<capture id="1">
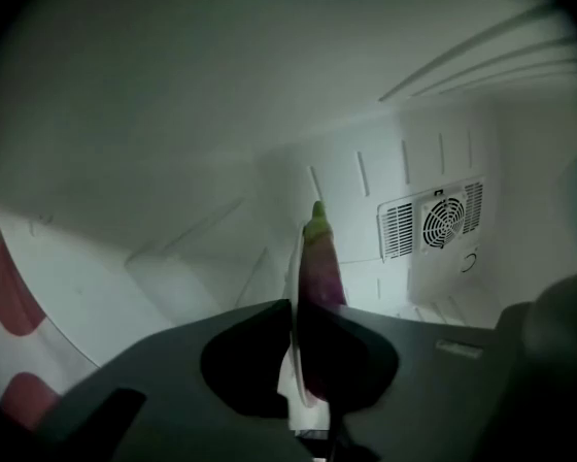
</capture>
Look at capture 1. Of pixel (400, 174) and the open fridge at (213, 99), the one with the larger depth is pixel (400, 174).
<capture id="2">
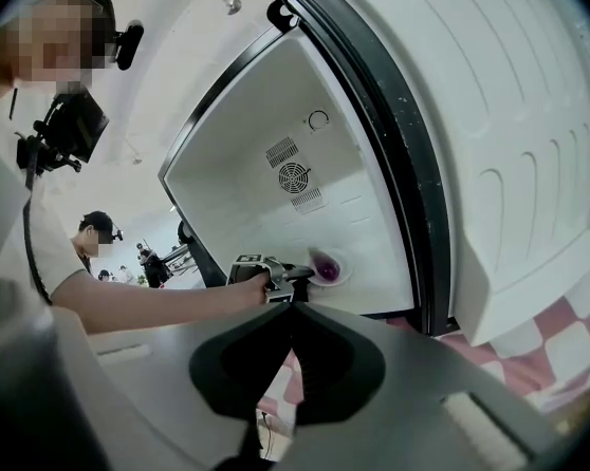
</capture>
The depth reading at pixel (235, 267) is 308 mm.
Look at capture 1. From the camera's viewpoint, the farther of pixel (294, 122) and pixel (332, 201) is pixel (332, 201).
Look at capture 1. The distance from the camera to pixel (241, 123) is 161 mm.
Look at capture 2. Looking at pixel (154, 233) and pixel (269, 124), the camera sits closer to pixel (269, 124).
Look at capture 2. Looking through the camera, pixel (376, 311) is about 271 mm away.
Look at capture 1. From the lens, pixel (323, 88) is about 138 mm away.
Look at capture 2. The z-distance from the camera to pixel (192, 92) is 2207 mm.
